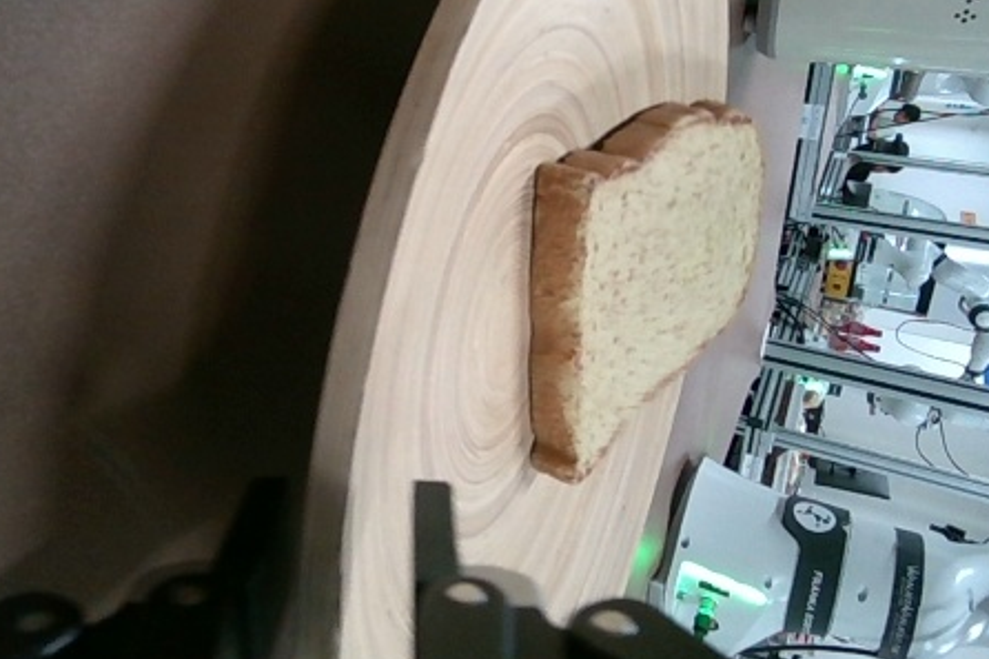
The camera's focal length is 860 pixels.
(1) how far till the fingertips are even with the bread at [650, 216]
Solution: approximately 5.6 in
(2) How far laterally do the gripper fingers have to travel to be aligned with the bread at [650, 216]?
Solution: right 3.8 in
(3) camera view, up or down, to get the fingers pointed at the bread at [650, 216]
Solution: up
